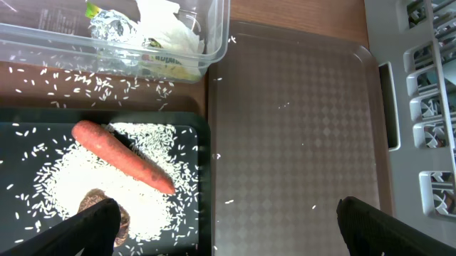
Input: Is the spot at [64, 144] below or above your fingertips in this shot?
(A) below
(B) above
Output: (B)
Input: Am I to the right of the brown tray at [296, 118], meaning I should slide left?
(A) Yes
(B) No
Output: (B)
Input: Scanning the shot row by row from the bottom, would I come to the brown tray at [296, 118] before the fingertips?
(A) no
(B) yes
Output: (A)
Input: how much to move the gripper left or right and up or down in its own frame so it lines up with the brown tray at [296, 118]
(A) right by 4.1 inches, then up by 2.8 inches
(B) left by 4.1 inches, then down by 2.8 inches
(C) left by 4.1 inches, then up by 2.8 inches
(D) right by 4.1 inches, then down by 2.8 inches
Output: (D)
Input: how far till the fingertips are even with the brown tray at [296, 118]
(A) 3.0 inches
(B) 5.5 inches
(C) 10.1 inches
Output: (C)
